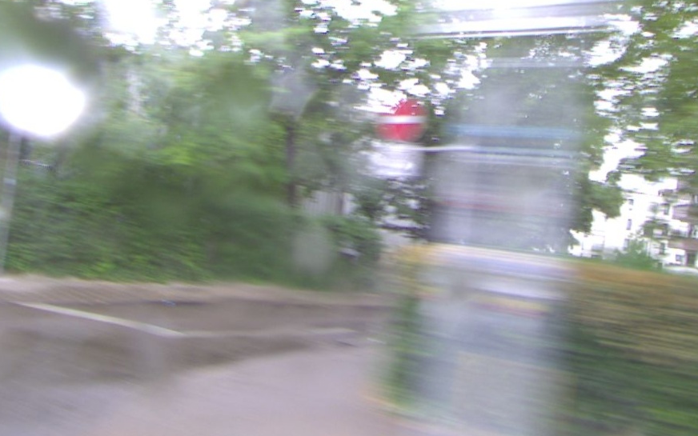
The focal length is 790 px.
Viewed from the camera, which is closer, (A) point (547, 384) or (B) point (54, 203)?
(A) point (547, 384)

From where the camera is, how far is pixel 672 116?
17319 millimetres

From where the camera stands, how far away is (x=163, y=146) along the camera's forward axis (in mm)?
19246

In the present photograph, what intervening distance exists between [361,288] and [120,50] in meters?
9.82

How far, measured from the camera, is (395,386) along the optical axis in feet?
25.2

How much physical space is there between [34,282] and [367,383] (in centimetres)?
1000

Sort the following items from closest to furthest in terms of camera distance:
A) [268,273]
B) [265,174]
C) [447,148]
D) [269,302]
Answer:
[269,302], [268,273], [265,174], [447,148]

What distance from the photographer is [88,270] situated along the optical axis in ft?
57.3

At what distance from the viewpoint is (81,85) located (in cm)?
1761

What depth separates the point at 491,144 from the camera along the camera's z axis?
29005mm

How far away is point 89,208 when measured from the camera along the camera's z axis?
1725 cm

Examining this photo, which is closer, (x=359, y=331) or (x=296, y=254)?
(x=359, y=331)

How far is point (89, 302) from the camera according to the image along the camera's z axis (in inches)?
605

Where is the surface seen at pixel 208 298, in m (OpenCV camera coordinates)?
(-3.18, 1.77, 18.26)

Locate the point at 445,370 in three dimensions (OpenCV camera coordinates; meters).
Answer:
(0.88, 1.33, 7.03)

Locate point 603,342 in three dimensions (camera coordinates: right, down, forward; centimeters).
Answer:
(203, 95, 611)

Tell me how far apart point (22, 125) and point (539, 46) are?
1552 centimetres

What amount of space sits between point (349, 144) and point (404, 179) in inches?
633

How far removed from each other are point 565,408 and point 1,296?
1118cm

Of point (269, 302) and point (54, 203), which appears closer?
point (54, 203)

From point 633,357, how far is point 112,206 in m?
14.3

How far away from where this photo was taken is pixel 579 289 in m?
6.29

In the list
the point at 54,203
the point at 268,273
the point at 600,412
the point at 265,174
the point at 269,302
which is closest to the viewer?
the point at 600,412
